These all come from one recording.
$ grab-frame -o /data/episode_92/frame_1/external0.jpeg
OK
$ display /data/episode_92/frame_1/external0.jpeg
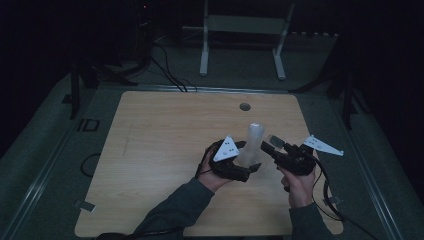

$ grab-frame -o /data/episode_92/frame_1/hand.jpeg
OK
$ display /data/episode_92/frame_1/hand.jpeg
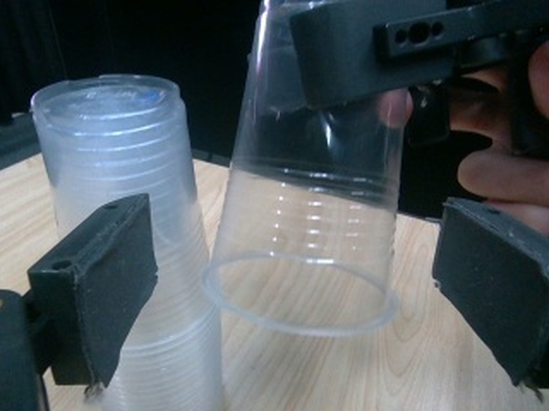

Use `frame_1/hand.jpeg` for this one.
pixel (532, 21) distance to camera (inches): 3.0
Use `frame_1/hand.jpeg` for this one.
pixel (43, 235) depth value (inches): 13.5
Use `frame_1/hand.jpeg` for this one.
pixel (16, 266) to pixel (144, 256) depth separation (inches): 7.8
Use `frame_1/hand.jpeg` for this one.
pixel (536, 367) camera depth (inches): 3.3
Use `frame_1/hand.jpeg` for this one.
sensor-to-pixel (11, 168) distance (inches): 17.4
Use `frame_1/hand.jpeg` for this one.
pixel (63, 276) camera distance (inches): 2.9
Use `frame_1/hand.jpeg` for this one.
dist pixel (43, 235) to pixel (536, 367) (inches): 14.9
